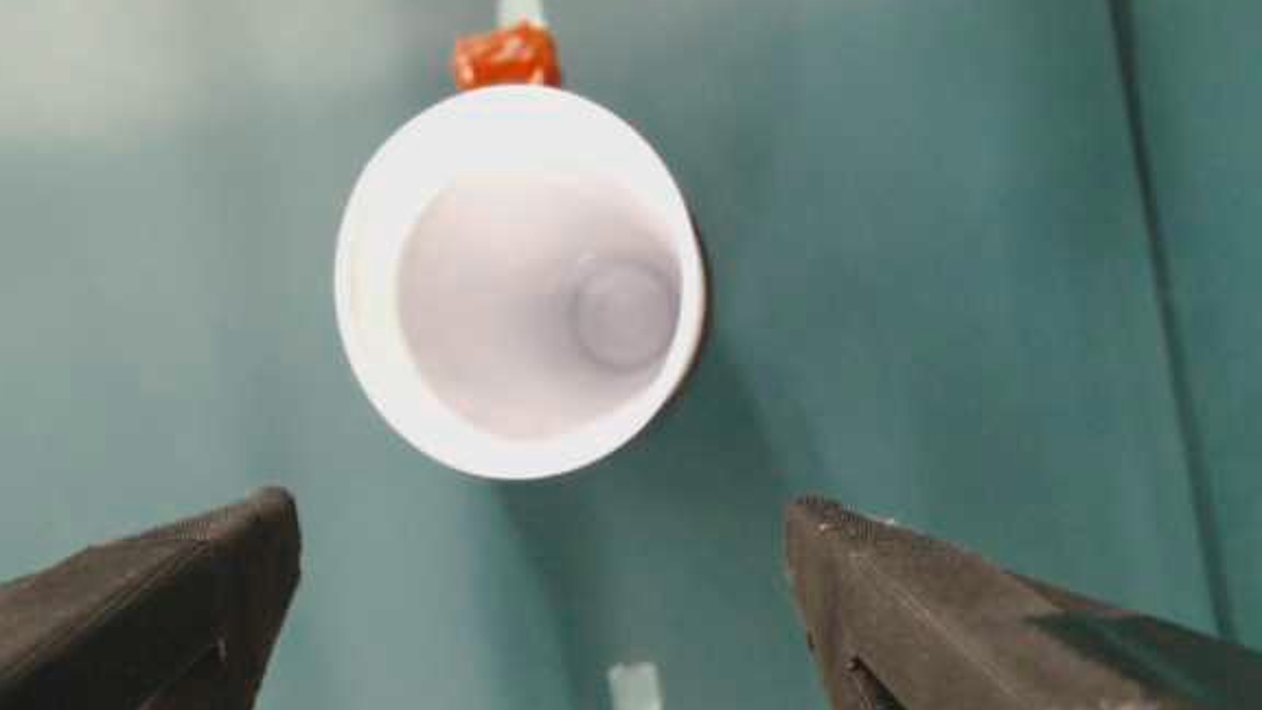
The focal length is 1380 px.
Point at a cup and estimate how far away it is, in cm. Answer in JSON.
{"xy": [524, 283], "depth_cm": 33.0}
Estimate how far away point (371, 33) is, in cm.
36.4
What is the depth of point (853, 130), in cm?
35.7
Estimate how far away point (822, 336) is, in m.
0.358
